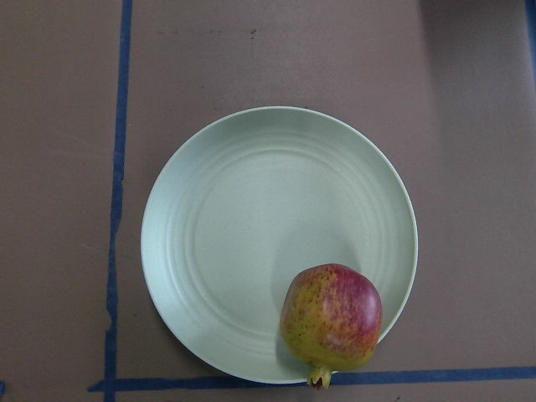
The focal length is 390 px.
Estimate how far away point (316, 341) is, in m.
0.263
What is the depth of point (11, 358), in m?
0.333
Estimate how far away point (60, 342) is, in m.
0.336
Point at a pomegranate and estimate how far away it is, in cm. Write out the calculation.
Pixel: (330, 324)
Endpoints: (305, 270), (359, 366)
Apparent size = sqrt((359 - 305)**2 + (366 - 270)**2) = 110 px
Actual size ~ 7.5 cm
Distance = focal length * actual size / apparent size = 390 * 7.5 / 110 = 26.6 cm
